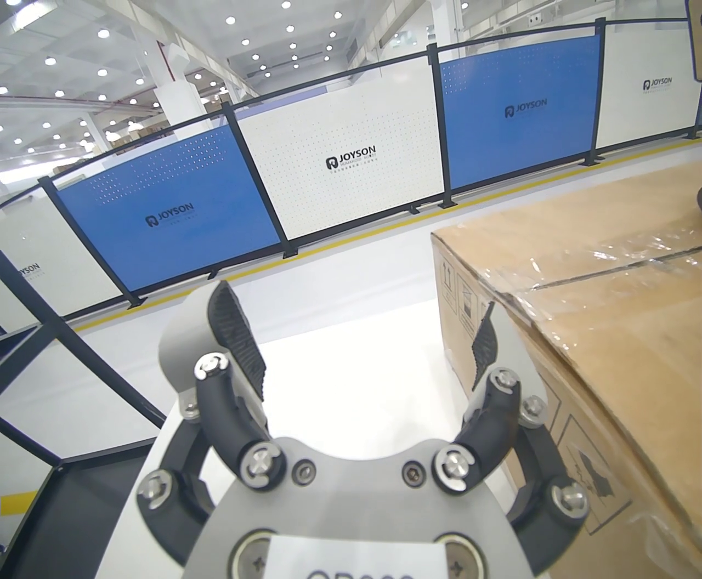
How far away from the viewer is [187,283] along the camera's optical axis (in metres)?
2.318

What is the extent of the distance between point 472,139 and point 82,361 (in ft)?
8.428

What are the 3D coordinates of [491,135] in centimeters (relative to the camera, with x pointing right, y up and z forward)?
(109.3, 126.2, 209.1)

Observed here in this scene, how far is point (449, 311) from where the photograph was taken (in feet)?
0.823

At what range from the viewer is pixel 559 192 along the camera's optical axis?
196.9 centimetres

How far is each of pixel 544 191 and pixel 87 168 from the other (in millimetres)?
3479

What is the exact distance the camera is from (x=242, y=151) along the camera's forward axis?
6.038 ft

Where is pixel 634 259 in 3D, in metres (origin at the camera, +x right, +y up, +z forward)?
(0.159, 0.018, 0.140)

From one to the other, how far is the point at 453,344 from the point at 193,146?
2.225m

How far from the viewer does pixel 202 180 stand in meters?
1.886

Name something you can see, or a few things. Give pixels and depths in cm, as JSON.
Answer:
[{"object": "box", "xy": [593, 268], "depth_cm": 14.2}]

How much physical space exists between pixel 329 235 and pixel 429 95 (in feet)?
4.312

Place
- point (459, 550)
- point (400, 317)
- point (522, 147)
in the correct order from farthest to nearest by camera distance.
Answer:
point (522, 147) → point (400, 317) → point (459, 550)

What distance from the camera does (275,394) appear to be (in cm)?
34.1

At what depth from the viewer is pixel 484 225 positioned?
0.215 metres

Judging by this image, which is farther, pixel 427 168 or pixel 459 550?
pixel 427 168

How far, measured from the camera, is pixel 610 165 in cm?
212.0

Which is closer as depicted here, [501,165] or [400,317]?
[400,317]
